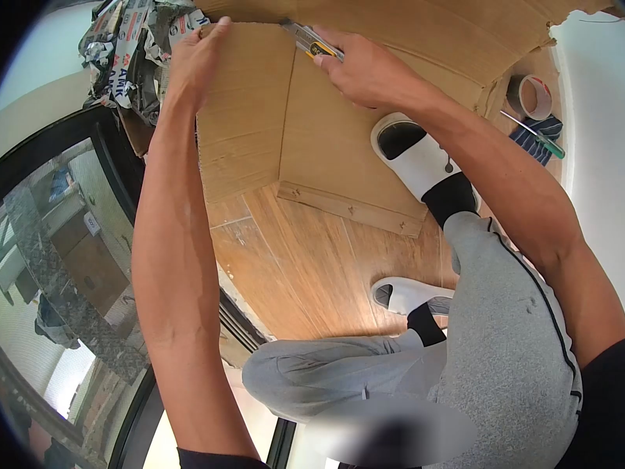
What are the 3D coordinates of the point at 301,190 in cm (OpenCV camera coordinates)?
(-2.2, -8.9, 48.0)

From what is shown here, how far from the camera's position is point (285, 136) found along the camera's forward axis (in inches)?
16.48

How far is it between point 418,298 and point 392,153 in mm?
347

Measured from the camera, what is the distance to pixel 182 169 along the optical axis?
0.194 meters

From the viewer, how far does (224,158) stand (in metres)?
0.364

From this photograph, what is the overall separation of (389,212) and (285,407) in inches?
16.62

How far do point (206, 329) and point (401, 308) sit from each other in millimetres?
511

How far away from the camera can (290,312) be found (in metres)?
0.750

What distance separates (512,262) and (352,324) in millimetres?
615

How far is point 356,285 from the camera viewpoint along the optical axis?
0.613 meters

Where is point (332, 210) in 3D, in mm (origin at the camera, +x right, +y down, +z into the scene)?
(40, -48, 480)

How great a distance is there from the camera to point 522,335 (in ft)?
0.307

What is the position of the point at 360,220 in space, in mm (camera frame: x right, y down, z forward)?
(97, -28, 479)

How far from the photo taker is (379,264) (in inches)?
21.87

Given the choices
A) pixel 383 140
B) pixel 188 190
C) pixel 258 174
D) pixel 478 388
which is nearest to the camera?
pixel 478 388

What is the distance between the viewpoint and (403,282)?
1.738 ft

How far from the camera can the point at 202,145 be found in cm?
32.2

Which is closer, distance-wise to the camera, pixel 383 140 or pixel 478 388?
pixel 478 388

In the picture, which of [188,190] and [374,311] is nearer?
[188,190]

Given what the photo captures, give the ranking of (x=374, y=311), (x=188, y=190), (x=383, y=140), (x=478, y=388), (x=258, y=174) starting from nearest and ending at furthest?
(x=478, y=388) → (x=188, y=190) → (x=383, y=140) → (x=258, y=174) → (x=374, y=311)

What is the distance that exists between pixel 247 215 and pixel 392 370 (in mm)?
451

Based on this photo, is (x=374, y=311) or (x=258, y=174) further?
(x=374, y=311)

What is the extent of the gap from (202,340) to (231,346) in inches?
54.16
